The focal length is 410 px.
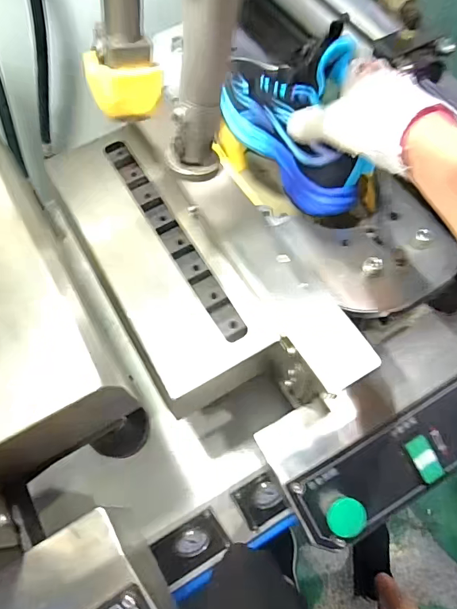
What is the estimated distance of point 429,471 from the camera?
0.438 metres

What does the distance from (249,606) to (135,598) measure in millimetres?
275

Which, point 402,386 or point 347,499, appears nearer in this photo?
point 347,499

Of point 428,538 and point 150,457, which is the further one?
point 428,538

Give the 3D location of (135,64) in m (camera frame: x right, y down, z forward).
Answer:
(-0.089, -0.228, 0.414)

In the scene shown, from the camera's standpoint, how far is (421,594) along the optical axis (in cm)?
105.5

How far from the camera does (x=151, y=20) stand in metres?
0.410

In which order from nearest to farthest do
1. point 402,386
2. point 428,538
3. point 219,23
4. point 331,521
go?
point 219,23
point 331,521
point 402,386
point 428,538

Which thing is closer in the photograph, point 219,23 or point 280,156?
point 219,23

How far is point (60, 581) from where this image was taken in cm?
30.2

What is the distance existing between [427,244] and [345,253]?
8.2 cm

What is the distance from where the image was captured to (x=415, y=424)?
0.454 metres

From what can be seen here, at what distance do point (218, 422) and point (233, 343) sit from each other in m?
0.227

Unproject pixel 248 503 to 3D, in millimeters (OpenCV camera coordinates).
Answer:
(28, 286, 568)

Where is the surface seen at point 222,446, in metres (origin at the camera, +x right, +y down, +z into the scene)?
(-0.008, 0.209, 0.586)

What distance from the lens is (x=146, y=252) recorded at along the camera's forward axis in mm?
462

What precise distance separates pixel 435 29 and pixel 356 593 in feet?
7.986

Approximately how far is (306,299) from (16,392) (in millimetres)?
262

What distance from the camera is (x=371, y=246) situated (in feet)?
1.460

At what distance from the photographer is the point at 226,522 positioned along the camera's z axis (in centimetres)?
58.3

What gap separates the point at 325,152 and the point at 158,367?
0.275m

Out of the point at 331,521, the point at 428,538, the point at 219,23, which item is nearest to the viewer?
the point at 219,23

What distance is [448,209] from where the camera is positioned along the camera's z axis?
0.327 meters
